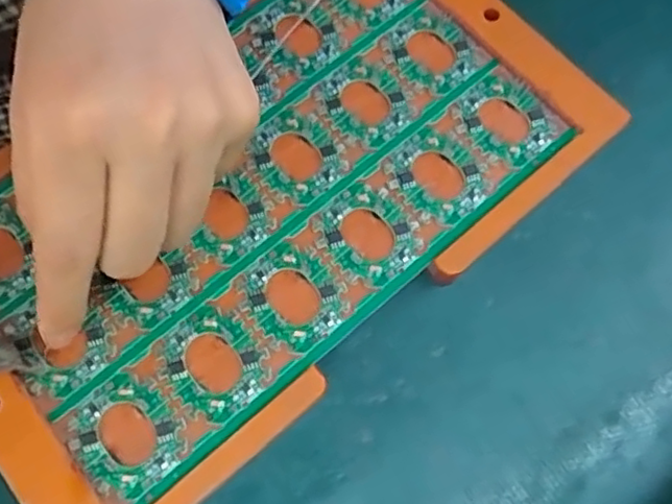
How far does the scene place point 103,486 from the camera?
207mm

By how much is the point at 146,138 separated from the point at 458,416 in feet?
0.447

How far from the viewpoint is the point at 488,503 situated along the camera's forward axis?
0.222 meters

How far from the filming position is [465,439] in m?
0.226

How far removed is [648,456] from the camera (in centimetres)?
22.8

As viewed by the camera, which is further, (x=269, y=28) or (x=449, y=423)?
(x=269, y=28)

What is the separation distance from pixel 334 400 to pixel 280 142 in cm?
9.3

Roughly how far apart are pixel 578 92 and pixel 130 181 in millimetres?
165

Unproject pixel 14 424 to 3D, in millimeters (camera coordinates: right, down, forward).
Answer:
(-102, 54, 209)

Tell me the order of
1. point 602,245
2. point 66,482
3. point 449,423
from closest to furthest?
1. point 66,482
2. point 449,423
3. point 602,245

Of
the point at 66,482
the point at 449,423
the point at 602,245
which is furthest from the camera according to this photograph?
the point at 602,245

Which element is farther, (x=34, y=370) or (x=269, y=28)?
(x=269, y=28)

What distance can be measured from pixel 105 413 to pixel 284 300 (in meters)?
0.068

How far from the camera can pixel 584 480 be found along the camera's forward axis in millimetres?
224

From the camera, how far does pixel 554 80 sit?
9.75 inches

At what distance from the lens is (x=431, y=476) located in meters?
0.223

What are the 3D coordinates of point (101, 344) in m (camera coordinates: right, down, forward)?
(-0.078, 0.030, 0.220)

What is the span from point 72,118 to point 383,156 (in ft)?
0.382

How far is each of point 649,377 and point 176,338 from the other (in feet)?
0.527

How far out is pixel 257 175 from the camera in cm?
23.9

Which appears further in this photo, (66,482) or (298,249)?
(298,249)

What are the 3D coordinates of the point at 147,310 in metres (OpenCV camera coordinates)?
(-0.064, 0.019, 0.223)

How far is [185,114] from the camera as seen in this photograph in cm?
17.9
